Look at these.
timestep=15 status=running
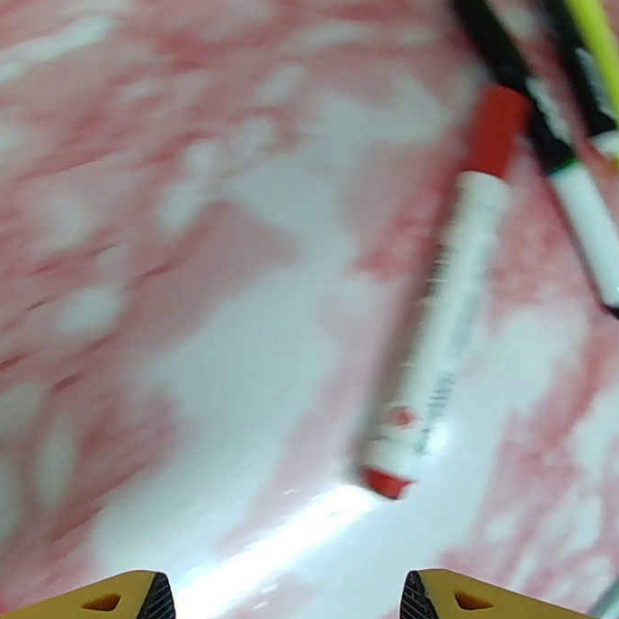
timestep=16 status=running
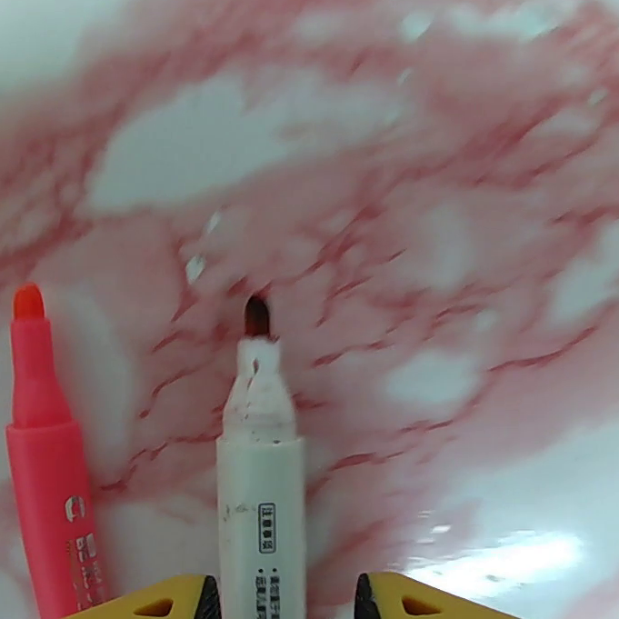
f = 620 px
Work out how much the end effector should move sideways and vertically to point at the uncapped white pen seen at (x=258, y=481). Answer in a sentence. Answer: To line the gripper up with the uncapped white pen seen at (x=258, y=481), it should move 0.1 centimeters to the right and 0.5 centimeters up.
